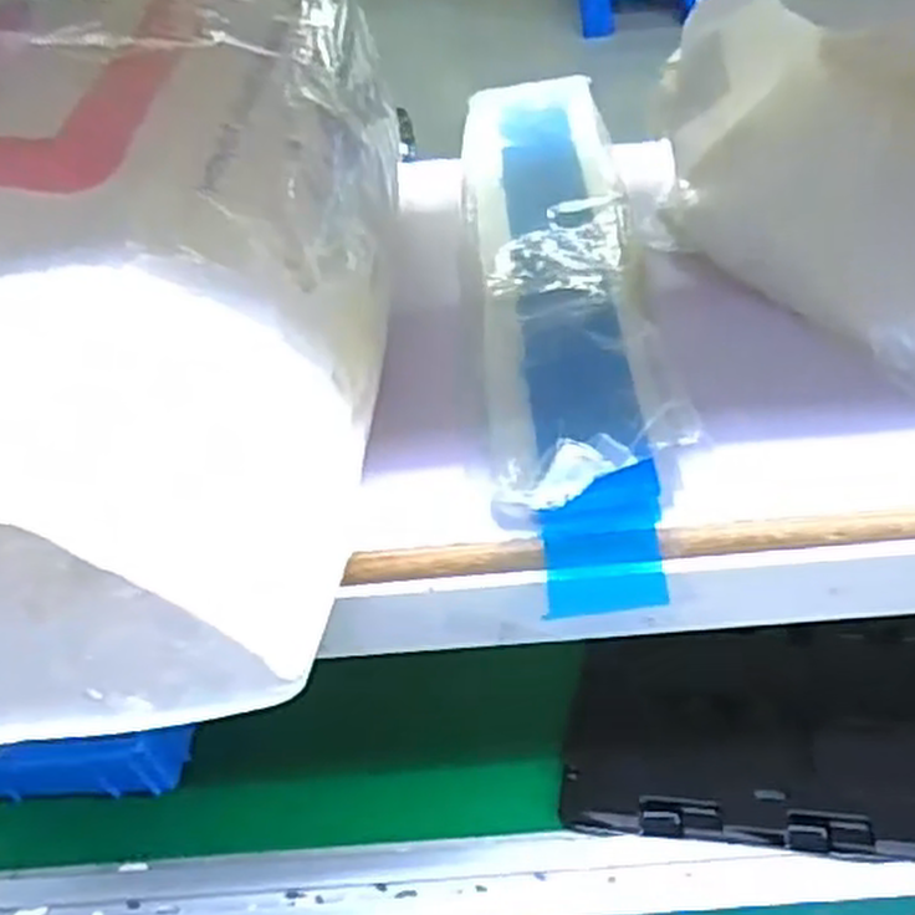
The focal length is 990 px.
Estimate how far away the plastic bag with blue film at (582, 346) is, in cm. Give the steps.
Edges: (562, 76), (613, 612)
True size: about 25.2 cm
Size in pixels = sqrt((613 - 562)^2 + (612 - 76)^2) = 538 px
Depth = focal length * true size / size in pixels = 990 * 25.2 / 538 = 46.4 cm
